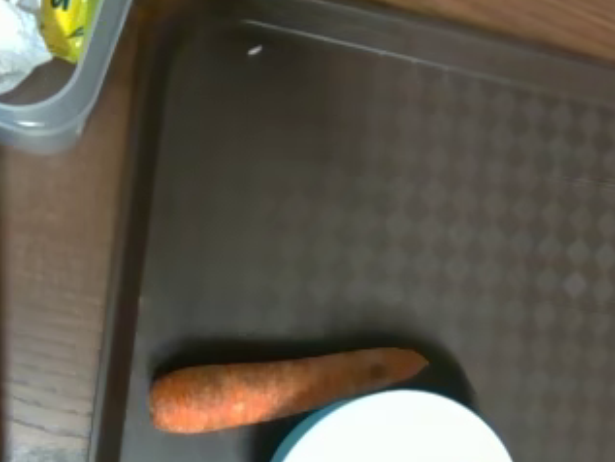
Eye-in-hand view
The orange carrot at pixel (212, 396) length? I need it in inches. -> roughly 5.0 inches
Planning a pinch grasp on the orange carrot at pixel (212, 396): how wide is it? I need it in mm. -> roughly 23 millimeters
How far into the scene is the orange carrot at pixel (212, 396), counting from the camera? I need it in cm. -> roughly 26.4 centimeters
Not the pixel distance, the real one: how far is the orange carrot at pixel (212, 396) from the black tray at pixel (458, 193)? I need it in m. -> roughly 0.163 meters
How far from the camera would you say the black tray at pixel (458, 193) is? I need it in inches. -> roughly 12.7 inches
